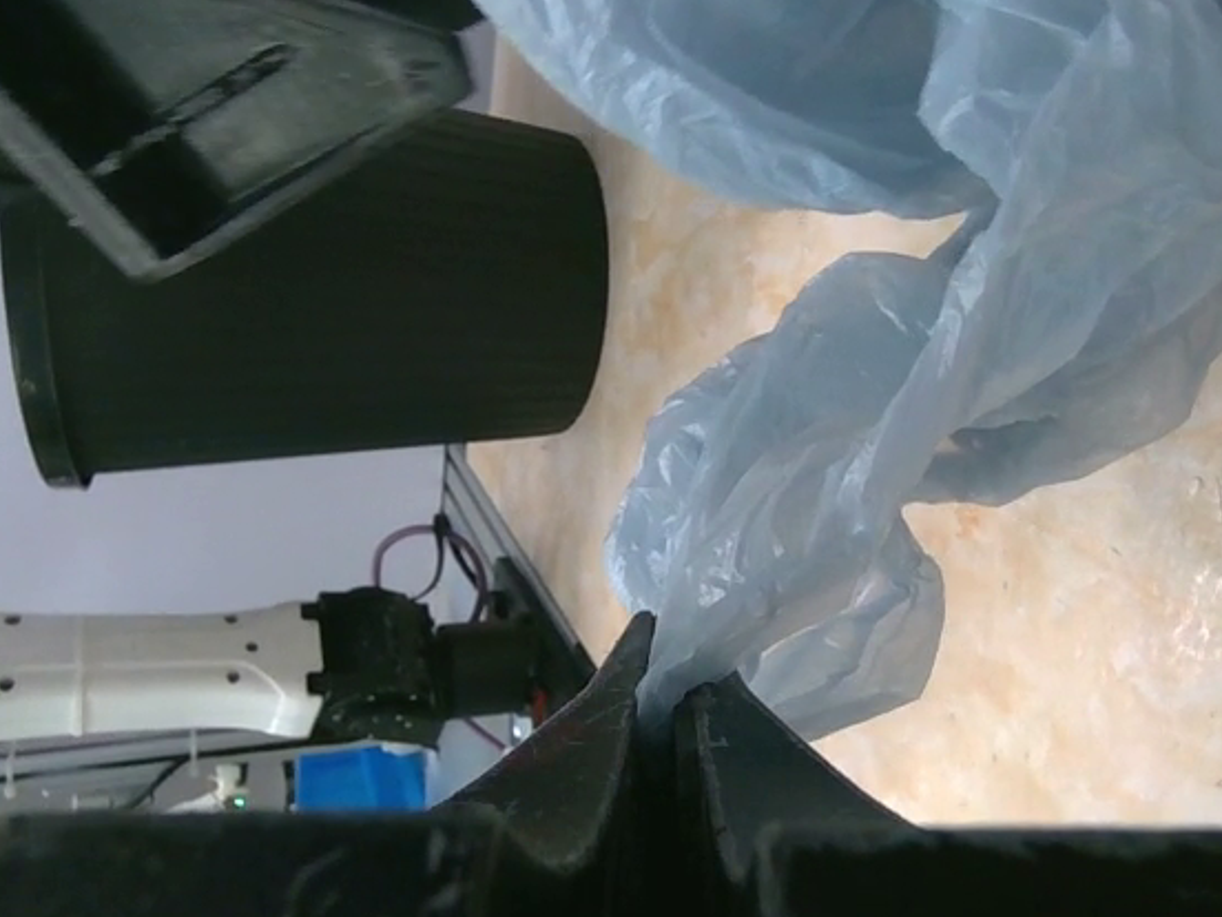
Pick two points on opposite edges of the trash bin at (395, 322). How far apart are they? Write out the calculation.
Real size ≈ 27.4 cm
Edges: (10, 325), (604, 261)
Apparent size = √((604 − 10)² + (325 − 261)²) = 597 px
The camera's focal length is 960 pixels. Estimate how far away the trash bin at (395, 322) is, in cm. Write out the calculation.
Distance from the camera = focal length × real size / apparent size = 960 × 27.4 / 597 = 44.1 cm
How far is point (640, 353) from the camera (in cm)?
48.7
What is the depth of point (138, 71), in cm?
19.0
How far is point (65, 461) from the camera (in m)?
0.45
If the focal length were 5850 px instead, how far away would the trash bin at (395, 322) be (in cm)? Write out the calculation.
Distance from the camera = focal length × real size / apparent size = 5850 × 27.4 / 597 = 268.5 cm
